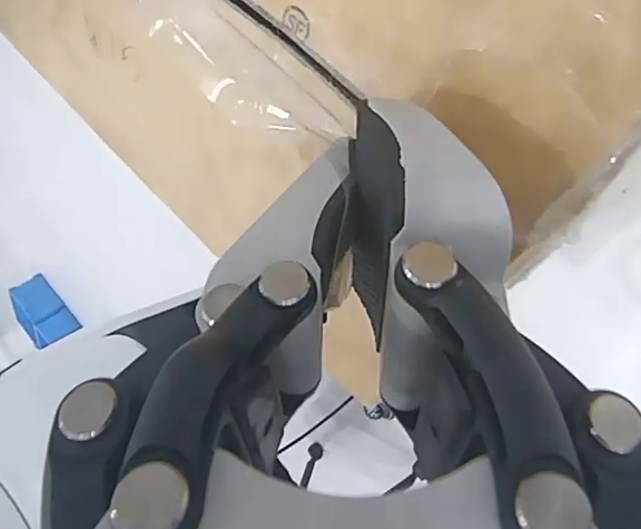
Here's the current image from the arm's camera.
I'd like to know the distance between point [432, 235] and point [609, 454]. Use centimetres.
~4.2cm
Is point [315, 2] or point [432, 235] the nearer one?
point [432, 235]
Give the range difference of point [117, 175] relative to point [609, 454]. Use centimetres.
~199.0cm
